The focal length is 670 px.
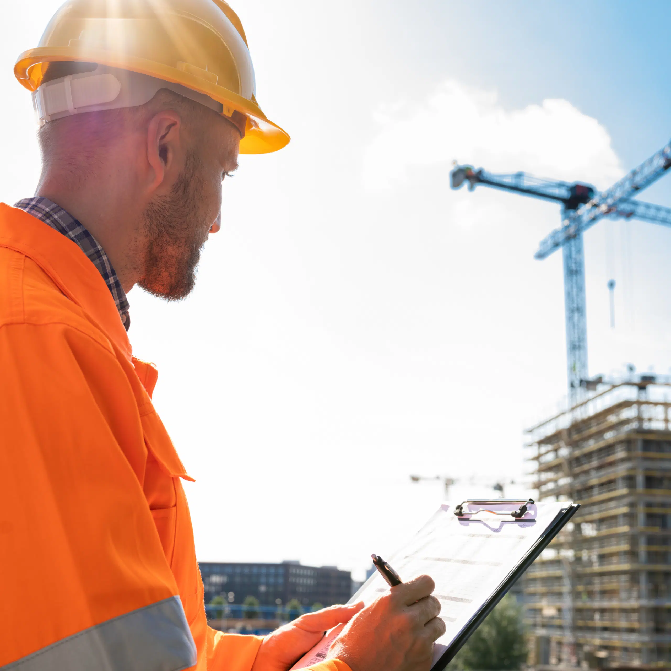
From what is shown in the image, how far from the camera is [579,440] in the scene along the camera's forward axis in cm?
5294

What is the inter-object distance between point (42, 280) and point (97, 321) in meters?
0.11

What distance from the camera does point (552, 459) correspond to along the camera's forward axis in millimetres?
56656

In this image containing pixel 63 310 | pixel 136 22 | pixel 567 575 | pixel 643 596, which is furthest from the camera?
pixel 567 575

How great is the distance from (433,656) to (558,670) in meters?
52.3

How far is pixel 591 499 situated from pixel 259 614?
31692 mm

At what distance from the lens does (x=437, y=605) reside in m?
1.34

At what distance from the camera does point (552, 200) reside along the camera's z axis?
56531mm

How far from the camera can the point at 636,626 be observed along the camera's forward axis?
138 feet

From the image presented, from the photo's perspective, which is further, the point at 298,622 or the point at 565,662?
the point at 565,662

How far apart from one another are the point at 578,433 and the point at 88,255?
5635 centimetres

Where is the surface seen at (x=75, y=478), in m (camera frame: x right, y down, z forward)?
(-0.32, 0.17, 0.81)

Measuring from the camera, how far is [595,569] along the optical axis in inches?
1891

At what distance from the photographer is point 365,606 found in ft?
5.20

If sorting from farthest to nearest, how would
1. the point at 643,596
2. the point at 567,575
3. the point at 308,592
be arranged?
the point at 308,592, the point at 567,575, the point at 643,596

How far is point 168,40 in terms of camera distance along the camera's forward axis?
1.39m

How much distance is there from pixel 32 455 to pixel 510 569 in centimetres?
96

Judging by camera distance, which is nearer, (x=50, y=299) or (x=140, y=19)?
(x=50, y=299)

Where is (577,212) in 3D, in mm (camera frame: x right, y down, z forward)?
(20184, -10272, 55719)

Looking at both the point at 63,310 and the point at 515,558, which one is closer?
the point at 63,310

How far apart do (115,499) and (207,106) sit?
0.90 m

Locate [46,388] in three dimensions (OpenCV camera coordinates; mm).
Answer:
(-358, 65, 831)

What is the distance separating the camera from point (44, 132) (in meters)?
1.33
